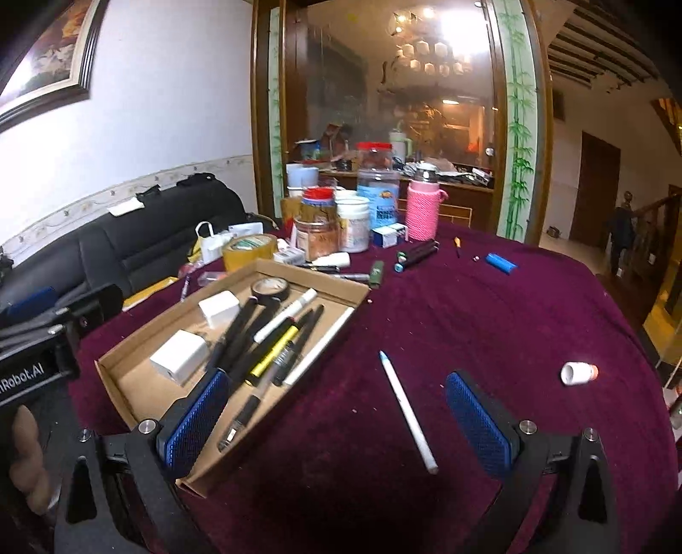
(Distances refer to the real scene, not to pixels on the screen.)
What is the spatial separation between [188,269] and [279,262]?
881 millimetres

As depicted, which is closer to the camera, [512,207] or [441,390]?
[441,390]

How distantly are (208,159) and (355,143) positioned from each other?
945 mm

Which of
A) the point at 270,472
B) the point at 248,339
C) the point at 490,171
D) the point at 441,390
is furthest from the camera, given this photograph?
the point at 490,171

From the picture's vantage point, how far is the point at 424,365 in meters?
0.261

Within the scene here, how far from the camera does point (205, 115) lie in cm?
119.4

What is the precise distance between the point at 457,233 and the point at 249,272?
0.532 m

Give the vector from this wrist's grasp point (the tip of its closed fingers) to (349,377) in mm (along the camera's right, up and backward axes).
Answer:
(11, -47, -122)

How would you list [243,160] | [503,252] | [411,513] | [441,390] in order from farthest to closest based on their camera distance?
[243,160], [503,252], [441,390], [411,513]

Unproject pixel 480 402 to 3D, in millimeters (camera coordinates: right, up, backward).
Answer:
(50, -38, -76)

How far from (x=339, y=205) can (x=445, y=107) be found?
3.723ft

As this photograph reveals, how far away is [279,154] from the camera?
1.574 meters

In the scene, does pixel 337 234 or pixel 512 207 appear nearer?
pixel 337 234

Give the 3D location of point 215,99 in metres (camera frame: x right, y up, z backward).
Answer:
(-0.763, 1.223, -1.184)

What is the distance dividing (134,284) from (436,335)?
1.183 m

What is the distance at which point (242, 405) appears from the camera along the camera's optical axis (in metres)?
0.216

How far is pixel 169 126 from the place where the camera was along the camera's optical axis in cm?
104.8

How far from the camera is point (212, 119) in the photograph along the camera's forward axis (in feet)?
4.091

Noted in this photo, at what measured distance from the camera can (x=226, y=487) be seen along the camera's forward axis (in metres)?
0.147

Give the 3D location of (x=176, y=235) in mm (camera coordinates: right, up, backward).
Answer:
(-801, 289, -1109)

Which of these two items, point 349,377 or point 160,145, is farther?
point 160,145

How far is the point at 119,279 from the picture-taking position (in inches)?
33.15

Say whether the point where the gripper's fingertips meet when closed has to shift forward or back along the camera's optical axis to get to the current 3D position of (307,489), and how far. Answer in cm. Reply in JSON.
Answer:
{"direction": "forward", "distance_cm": 2.2}

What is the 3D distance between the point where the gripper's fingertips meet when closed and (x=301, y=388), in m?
0.113

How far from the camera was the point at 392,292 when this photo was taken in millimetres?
391

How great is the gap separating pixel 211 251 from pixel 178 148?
0.877 m

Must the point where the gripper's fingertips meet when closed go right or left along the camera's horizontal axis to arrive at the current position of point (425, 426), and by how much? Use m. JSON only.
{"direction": "right", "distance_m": 0.075}
